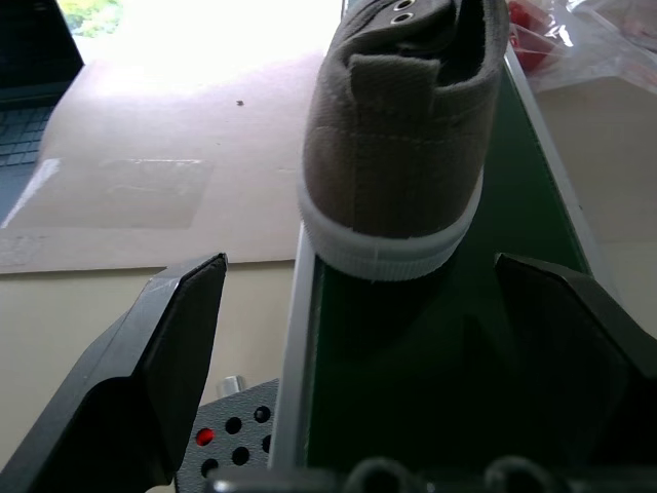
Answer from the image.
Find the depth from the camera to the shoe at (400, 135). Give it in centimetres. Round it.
Judging by eye, the shoe at (400, 135) is 8 cm from the camera.
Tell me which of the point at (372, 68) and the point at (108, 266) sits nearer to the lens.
Checking the point at (372, 68) against the point at (108, 266), the one with less depth is the point at (372, 68).
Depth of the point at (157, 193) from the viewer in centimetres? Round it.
The distance between the camera and the point at (157, 193) comes out to 22 cm.
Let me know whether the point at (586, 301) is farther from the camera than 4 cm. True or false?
true
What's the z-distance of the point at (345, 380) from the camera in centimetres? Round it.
The point at (345, 380) has a depth from the camera of 10 cm.
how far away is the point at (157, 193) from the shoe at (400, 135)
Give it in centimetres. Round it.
The estimated distance from the point at (157, 193) to the shoe at (400, 135) is 18 cm.
